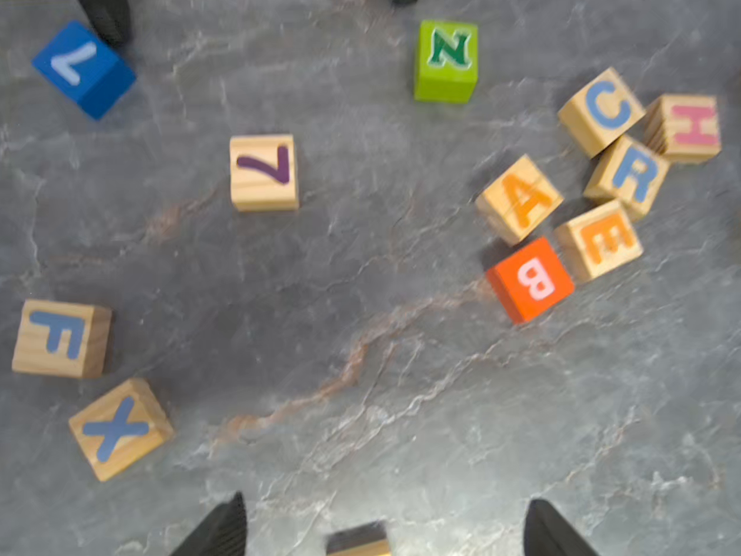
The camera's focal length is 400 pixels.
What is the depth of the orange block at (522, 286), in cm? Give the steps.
Physical size ~ 3.3 cm
Opposite edges: (500, 301), (561, 262)
Size in the image = sqrt((561 - 500)**2 + (301 - 262)**2) = 72 px
Depth = focal length * physical size / size in the image = 400 * 3.3 / 72 = 18.3 cm
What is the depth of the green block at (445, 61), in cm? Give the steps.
Physical size ~ 3.0 cm
Opposite edges: (415, 60), (477, 63)
Size in the image = sqrt((477 - 415)**2 + (63 - 60)**2) = 62 px
Depth = focal length * physical size / size in the image = 400 * 3.0 / 62 = 19.4 cm
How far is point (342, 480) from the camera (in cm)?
18.7
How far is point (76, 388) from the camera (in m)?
0.18
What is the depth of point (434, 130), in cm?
20.9
